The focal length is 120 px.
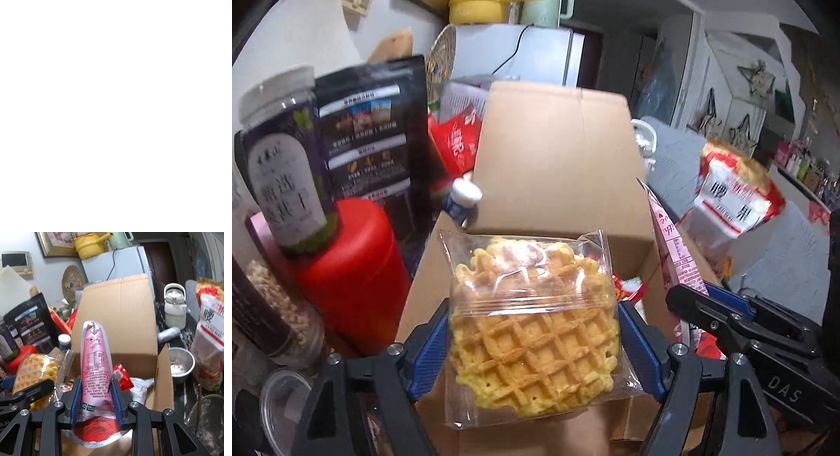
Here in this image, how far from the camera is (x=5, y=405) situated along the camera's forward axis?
2.38 inches

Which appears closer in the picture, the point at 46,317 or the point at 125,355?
the point at 125,355

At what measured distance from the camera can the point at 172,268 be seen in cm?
261.7

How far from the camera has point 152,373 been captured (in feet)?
0.84

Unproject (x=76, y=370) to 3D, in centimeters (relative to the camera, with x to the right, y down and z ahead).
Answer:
(-10.6, 8.0, 32.9)

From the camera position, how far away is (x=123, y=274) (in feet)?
2.54

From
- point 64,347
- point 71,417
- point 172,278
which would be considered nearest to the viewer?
point 71,417

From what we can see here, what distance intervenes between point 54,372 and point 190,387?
29.9cm

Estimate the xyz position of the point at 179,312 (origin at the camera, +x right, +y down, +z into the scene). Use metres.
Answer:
(0.268, -0.122, 0.390)

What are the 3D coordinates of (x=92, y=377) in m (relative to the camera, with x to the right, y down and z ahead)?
(-0.019, 0.033, 0.112)

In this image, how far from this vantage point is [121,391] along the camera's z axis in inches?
3.61

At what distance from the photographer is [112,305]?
30.8cm

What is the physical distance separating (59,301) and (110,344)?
0.58 meters

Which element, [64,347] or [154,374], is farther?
[64,347]

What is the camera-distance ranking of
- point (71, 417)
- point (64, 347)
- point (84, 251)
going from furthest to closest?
1. point (84, 251)
2. point (64, 347)
3. point (71, 417)

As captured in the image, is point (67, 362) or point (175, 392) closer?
point (67, 362)

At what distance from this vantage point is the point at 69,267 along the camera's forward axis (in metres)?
0.47

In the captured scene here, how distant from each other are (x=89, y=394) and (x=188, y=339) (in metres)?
0.43

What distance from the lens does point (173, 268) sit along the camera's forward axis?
8.511 ft

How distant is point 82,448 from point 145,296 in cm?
38.3

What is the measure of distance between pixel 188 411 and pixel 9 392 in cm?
39.3

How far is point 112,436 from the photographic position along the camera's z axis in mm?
74

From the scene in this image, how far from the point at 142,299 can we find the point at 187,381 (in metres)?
0.24
